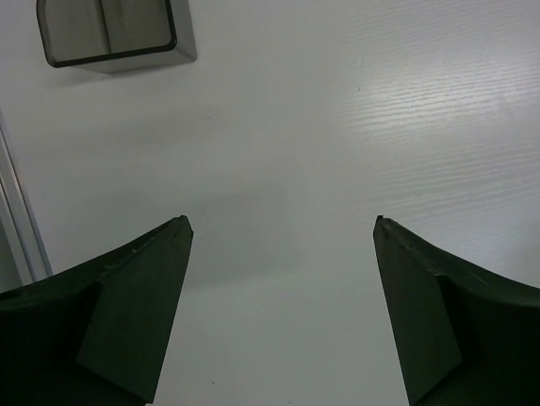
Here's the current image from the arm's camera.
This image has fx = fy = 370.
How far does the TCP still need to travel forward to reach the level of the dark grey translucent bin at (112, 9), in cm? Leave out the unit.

19.1

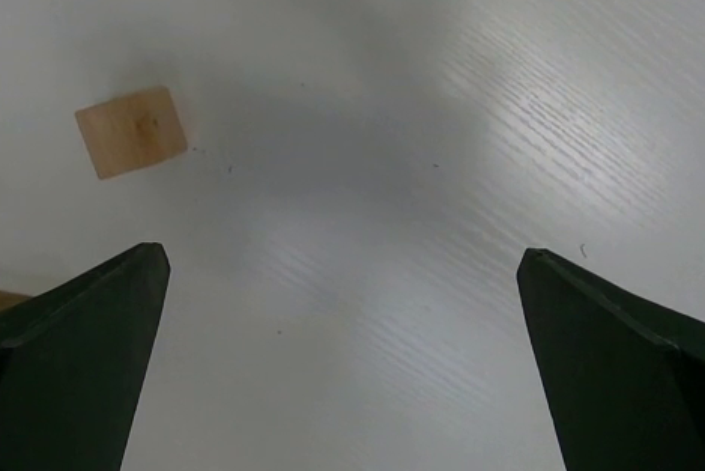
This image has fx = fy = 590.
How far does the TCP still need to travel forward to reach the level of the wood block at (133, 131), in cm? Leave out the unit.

8.9

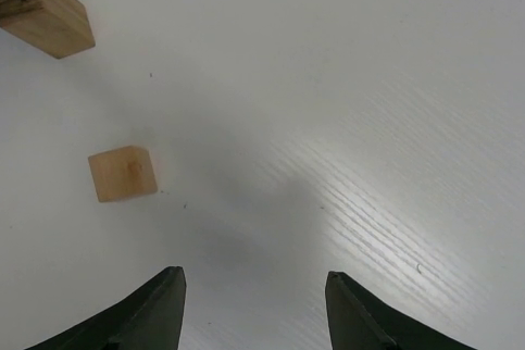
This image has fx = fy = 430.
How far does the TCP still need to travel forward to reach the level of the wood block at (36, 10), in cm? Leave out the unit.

15.6

